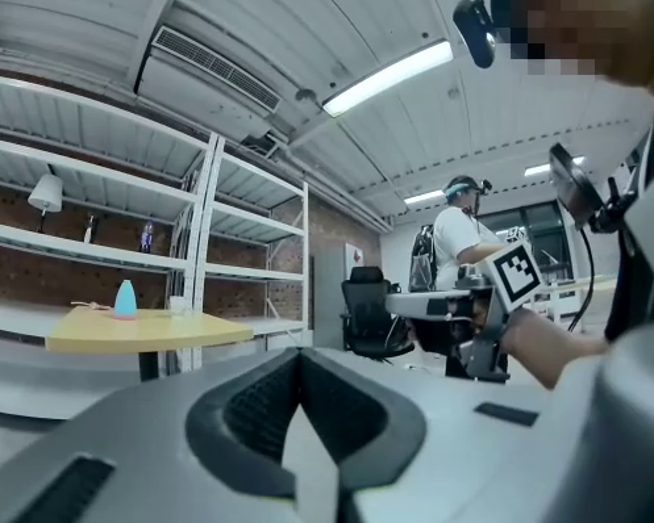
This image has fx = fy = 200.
Question: Tell me the distance between the spot at (116, 250) and the spot at (352, 185). Measure in m. Roughly is fine.
Answer: 3.7

Question: In this picture, how far from the camera is the spot at (453, 141) in m? Roughly is fine.
Answer: 2.4

Question: Estimate how far from the lens the spot at (157, 92) is. Measure in m. Roughly is fine.
Answer: 1.0

Question: distance camera the spot at (352, 185)
Measure in m. Roughly is fine.
Answer: 3.7

Question: Estimate the distance between the camera and the spot at (442, 172). Measure in m. Roughly is fine.
Answer: 3.0

Question: how far between the spot at (442, 172) and the spot at (362, 167)
Measure in m. Roughly is fine.
Answer: 1.4

Question: what depth is the spot at (123, 266) at
Measure in m. Roughly is fine.
Answer: 1.0

